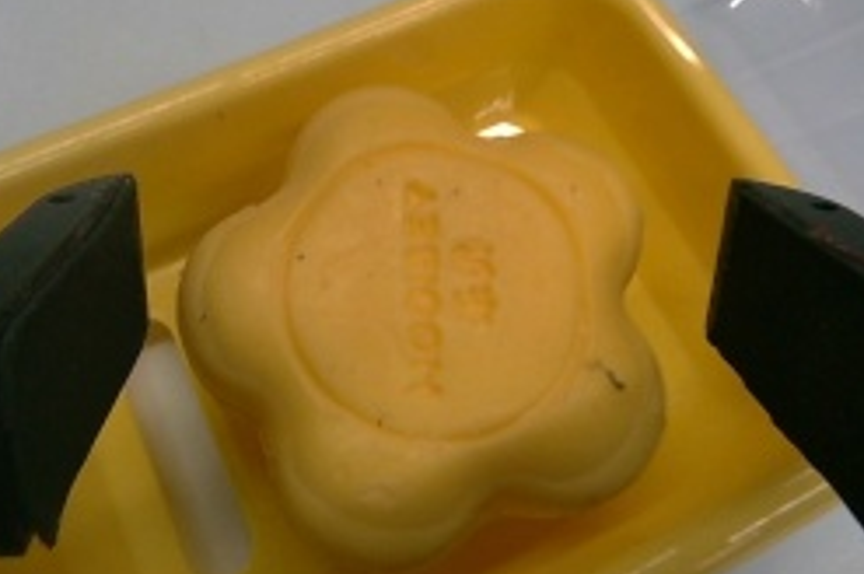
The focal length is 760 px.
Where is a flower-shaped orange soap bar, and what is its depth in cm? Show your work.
Pixel: (435, 320)
Opposite edges: (217, 381), (639, 243)
Apparent size = sqrt((639 - 217)^2 + (381 - 243)^2) = 444 px
Physical size ≈ 5.8 cm
Distance = focal length * physical size / apparent size = 760 * 5.8 / 444 = 9.9 cm
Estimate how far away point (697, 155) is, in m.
0.12
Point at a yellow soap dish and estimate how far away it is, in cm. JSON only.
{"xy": [589, 22], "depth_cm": 12.9}
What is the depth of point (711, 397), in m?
0.12
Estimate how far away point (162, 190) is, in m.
0.12
